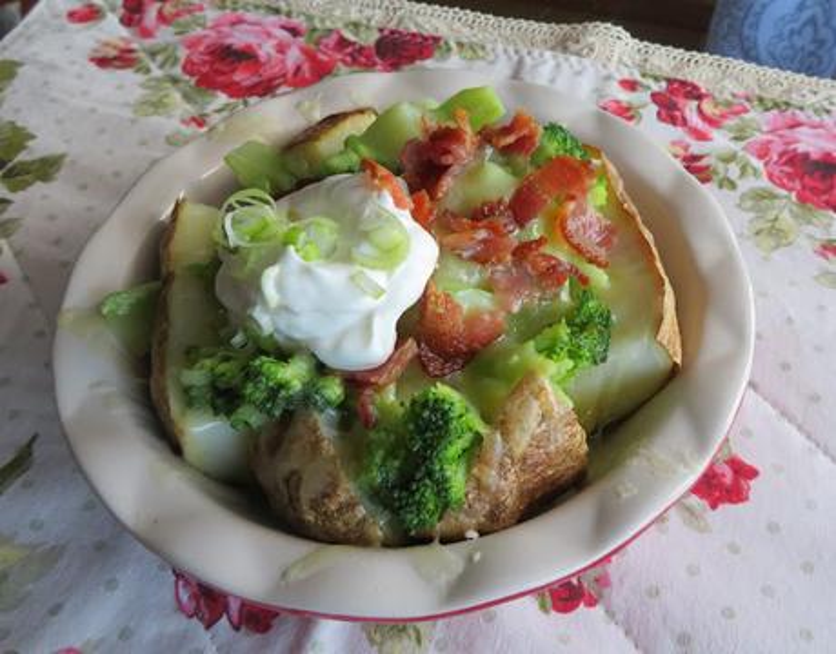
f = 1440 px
Input: Straight-line distance, the white bowl at [404, 573] to the sliced green onion at [251, 218] (cm)? Leave out the unit.
Output: 9.7
Input: Report the point-to-point distance between the baked potato at [511, 404] and pixel [46, 271]. Give it in cm. Leave out the unit.
Output: 17.4
Input: Distance from camera to the broccoli floret at [255, 386]: does it exceed 60 centimeters? Reply YES or NO.
Output: NO.
Input: What is the distance between the camera and pixel [46, 271] (cm)? Leave out the unit.
Output: 44.6
Input: Distance of the loaded baked potato at [411, 322] from the lens (cm)? Leave out the unit.
Output: 36.1
Input: how far away is the baked potato at [511, 404] from the camera in this shot
Give it in cm. Leave out the unit.
Output: 34.4
Input: Estimate the distance between the camera and the bacon bit at [531, 275]. Give it in cm. Leave out the unit.
Output: 37.3
Input: Taking depth into account, what's the distance between the loaded baked potato at [411, 322] and the broccoli floret at [255, 386] (cm)? Leave out the unit.
Output: 4.5
